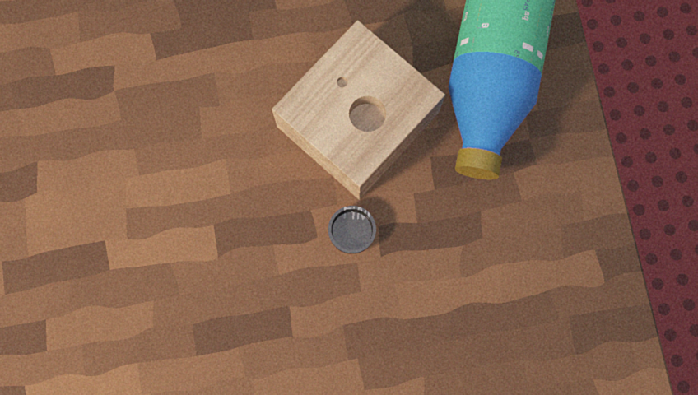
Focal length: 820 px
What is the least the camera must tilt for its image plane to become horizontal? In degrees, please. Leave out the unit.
11
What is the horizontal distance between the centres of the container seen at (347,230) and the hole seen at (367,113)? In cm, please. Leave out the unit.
7.4
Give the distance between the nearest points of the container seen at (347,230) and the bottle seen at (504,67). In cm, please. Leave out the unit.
6.6
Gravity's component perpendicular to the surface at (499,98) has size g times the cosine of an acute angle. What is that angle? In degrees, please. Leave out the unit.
26
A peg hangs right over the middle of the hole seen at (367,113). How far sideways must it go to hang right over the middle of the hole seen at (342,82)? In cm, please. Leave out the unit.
2.8
